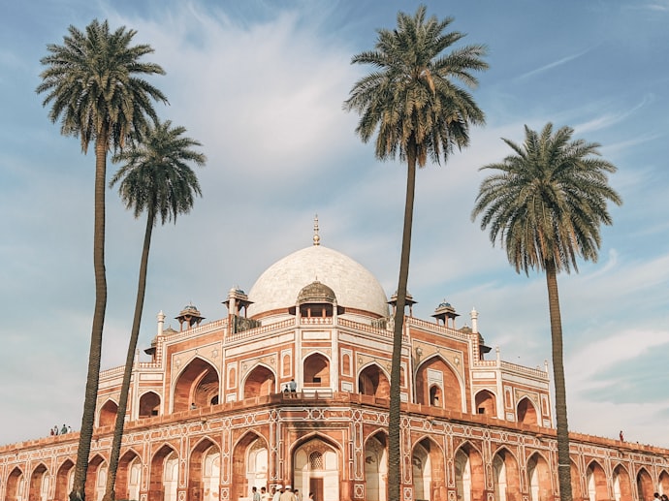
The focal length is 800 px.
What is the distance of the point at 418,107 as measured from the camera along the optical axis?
2871 cm

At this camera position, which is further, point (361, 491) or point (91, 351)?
point (361, 491)

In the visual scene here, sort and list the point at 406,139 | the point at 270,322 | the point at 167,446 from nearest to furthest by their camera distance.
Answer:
the point at 406,139 → the point at 167,446 → the point at 270,322

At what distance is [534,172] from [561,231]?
111 inches

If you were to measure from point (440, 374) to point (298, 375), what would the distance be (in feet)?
39.6

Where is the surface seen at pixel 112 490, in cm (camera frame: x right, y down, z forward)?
(-865, 939, 3065)

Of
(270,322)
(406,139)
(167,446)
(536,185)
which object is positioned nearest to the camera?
(406,139)

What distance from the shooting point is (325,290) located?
2080 inches

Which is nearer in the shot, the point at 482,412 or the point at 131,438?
the point at 131,438

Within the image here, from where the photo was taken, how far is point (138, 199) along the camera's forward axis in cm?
3742

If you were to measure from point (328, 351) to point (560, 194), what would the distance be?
18.6 meters

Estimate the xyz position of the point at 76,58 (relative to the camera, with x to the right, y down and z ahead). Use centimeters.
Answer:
(-1051, -779, 3265)

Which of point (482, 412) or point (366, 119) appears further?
point (482, 412)

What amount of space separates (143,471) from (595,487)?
28.7m

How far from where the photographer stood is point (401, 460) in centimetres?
3998

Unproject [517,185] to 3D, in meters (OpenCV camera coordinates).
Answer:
(8.07, -2.85, 35.76)

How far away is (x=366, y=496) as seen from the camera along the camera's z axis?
39701 millimetres

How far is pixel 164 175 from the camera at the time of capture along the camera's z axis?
123 feet

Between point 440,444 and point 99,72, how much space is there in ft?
81.4

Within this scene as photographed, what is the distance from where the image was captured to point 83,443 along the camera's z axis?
95.7 ft

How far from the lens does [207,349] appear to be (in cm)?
5321

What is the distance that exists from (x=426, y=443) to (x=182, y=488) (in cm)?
1308

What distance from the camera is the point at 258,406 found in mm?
39453
